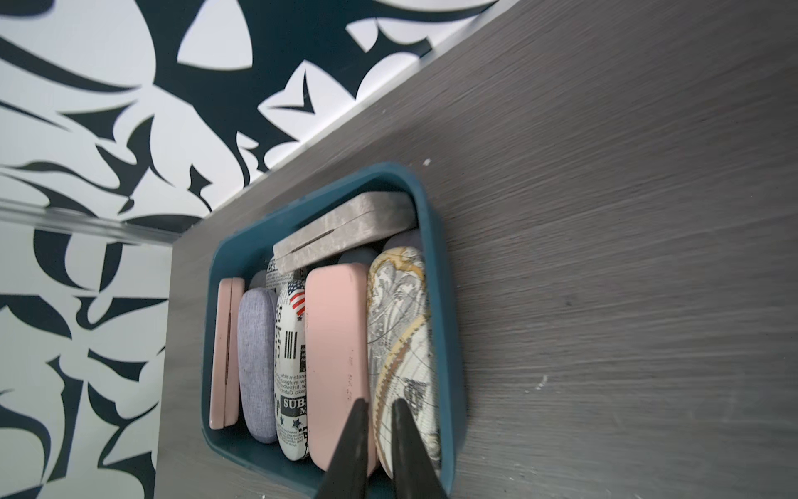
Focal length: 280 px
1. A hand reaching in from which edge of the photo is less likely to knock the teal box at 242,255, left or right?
right
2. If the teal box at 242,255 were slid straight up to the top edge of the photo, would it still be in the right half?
no
